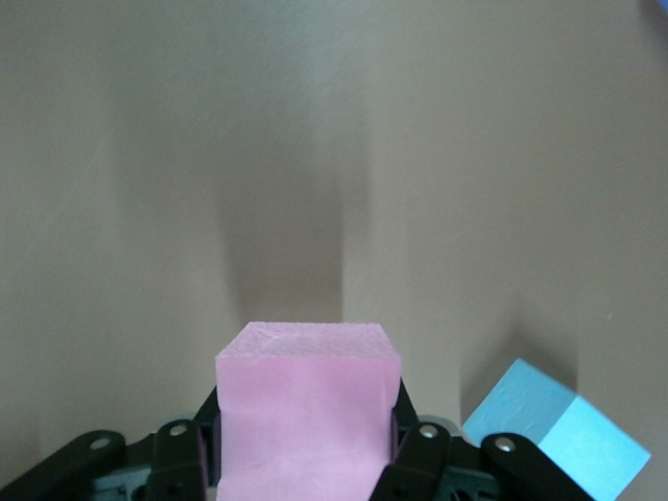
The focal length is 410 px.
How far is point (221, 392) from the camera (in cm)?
12.8
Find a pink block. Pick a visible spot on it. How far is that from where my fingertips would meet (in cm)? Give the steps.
Where the fingertips would meet: pixel (311, 407), depth ≈ 16.4 cm
Pink block: pixel (307, 390), depth ≈ 12.9 cm
Forward = object depth − fingertip depth = 12.9 − 16.4 = -3.5 cm
Right of the fingertips ≈ 0.1 cm
Down from the fingertips ≈ -1.9 cm
Total distance = √(forward² + right² + down²) = √((-3.5)² + 0.1² + (-1.9)²) = 4.0 cm
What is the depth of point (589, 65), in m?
0.26
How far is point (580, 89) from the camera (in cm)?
25.8
